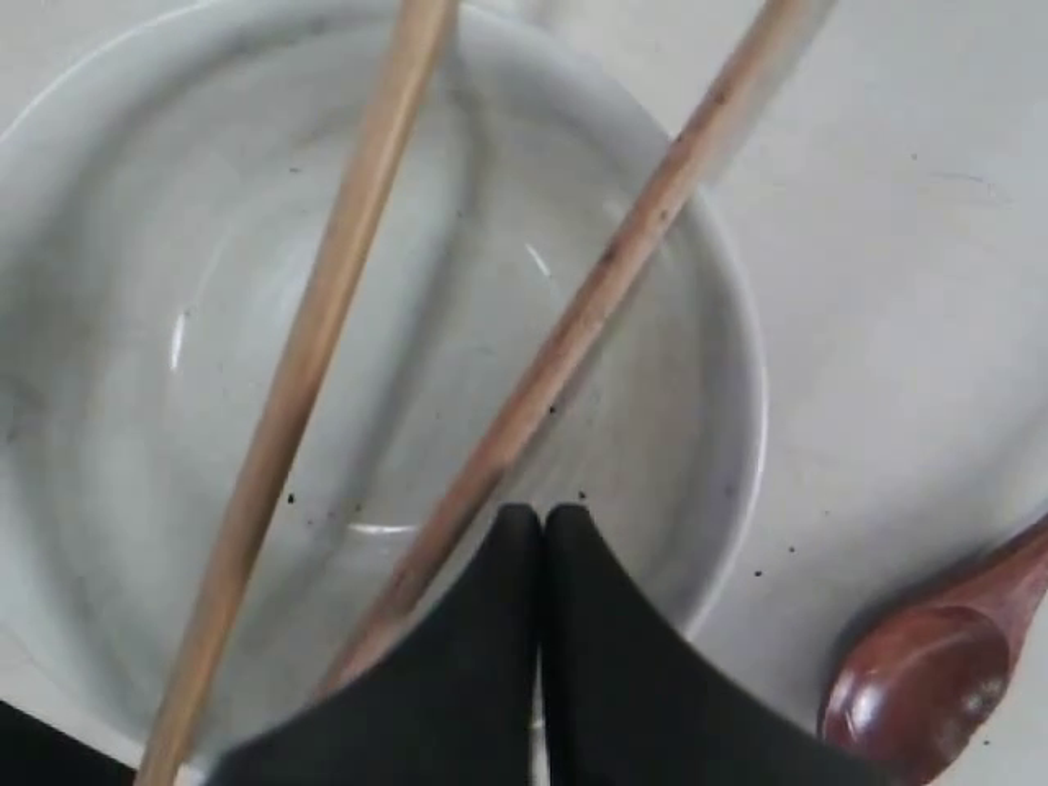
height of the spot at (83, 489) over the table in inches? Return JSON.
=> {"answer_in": 1.4}
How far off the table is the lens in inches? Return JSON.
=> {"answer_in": 6.8}
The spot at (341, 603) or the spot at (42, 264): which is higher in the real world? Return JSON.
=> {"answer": "spot at (42, 264)"}
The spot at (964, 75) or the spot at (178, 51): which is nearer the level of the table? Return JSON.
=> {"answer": "spot at (964, 75)"}
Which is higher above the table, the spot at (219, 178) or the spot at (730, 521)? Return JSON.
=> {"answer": "spot at (730, 521)"}
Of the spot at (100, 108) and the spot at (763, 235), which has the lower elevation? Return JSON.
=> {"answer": "spot at (763, 235)"}
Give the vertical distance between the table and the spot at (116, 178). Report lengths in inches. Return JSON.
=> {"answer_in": 1.5}
